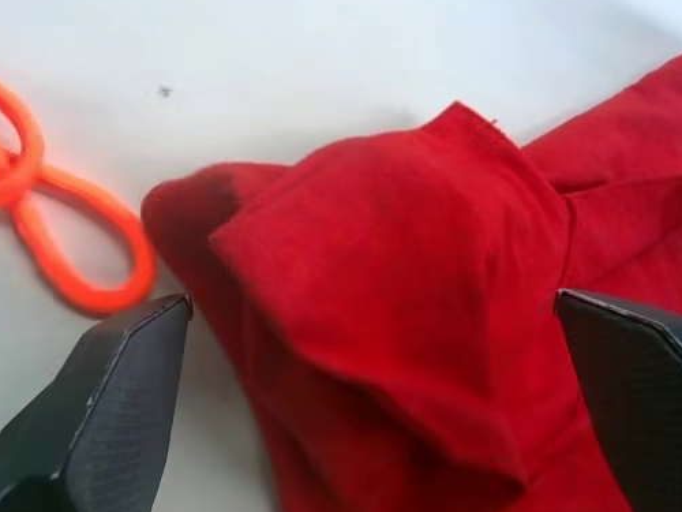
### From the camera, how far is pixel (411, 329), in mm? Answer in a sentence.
Along the camera's viewing axis, pixel (411, 329) is 98 mm out.

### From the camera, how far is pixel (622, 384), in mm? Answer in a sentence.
Along the camera's viewing axis, pixel (622, 384) is 81 mm out.

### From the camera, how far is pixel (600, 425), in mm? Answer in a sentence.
Along the camera's viewing axis, pixel (600, 425) is 87 mm out.

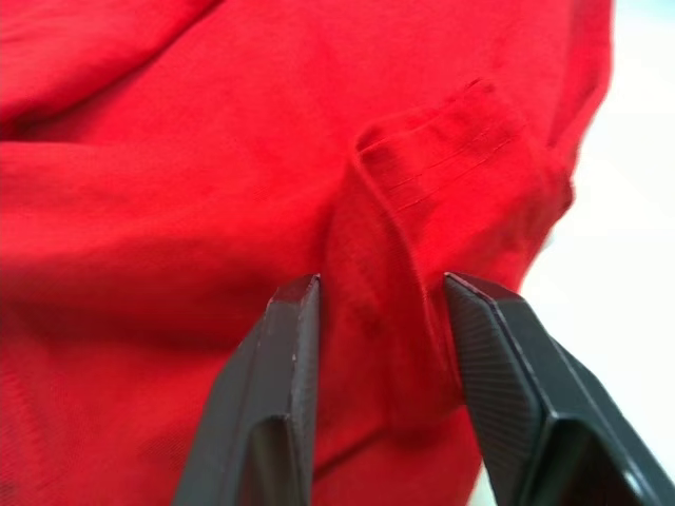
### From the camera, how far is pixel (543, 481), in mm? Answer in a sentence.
Along the camera's viewing axis, pixel (543, 481) is 61 mm out.

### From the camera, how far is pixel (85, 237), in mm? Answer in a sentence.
Along the camera's viewing axis, pixel (85, 237) is 91 mm out.

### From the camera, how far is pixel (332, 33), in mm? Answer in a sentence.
Along the camera's viewing axis, pixel (332, 33) is 136 mm out.

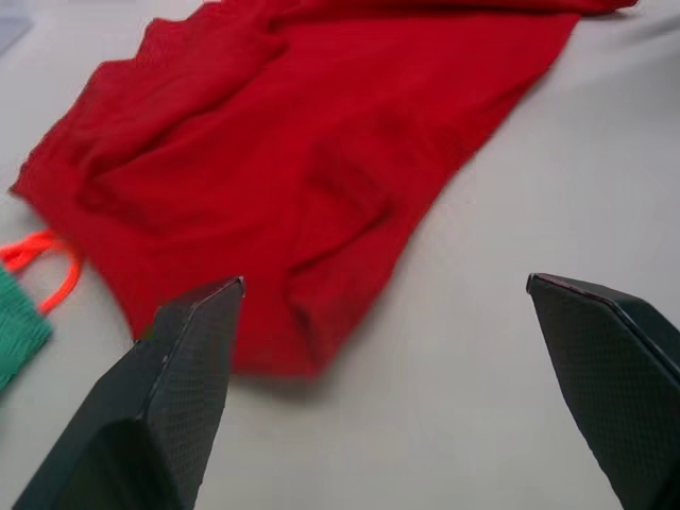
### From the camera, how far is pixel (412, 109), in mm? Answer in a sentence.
Along the camera's viewing axis, pixel (412, 109) is 254 mm out.

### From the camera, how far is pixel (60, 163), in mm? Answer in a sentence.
Along the camera's viewing axis, pixel (60, 163) is 264 mm out.

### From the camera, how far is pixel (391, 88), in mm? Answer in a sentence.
Along the camera's viewing axis, pixel (391, 88) is 269 mm out.

